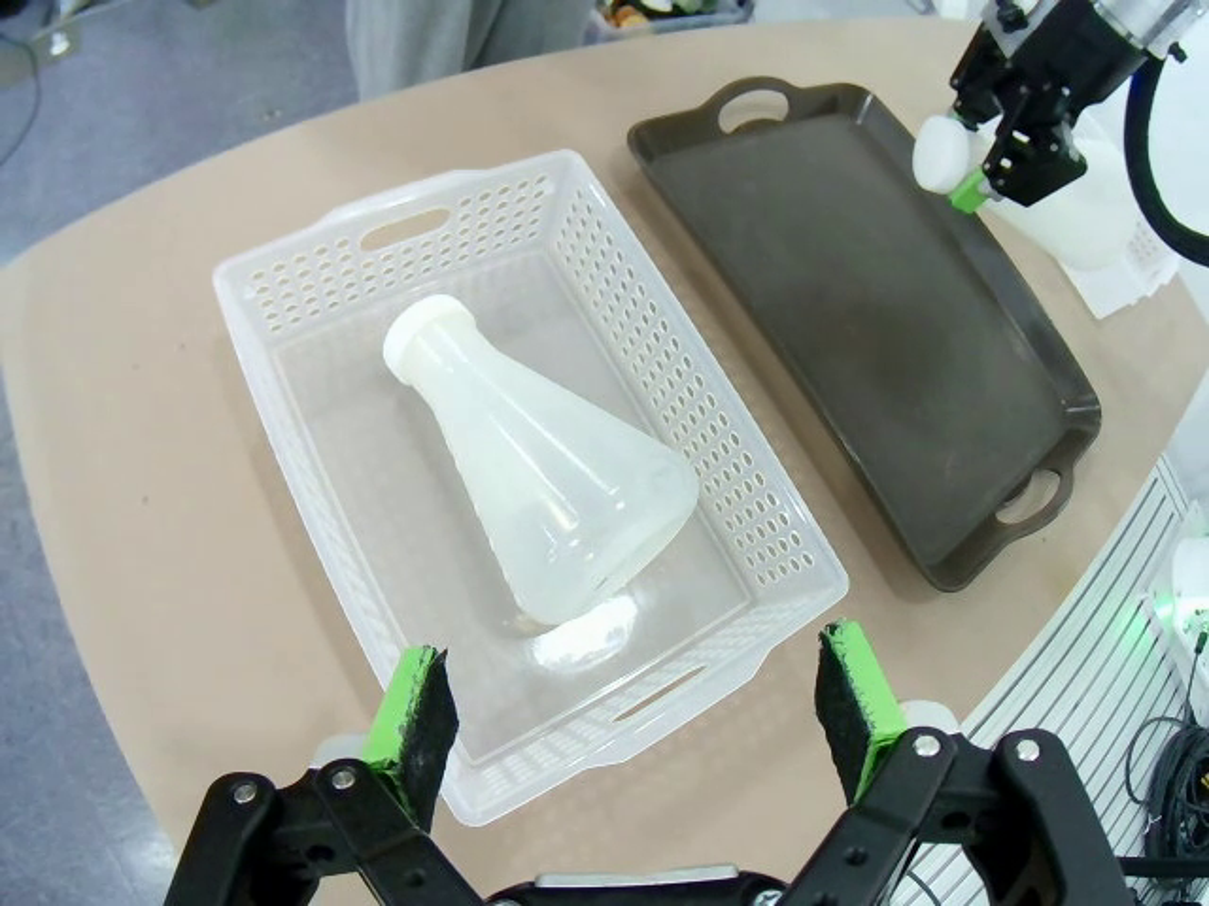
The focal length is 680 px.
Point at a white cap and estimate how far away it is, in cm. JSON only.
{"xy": [429, 310], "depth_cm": 33.7}
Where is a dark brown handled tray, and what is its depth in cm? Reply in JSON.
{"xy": [896, 310], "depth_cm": 48.4}
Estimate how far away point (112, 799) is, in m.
0.91
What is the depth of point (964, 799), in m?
0.09
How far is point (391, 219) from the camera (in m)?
0.33
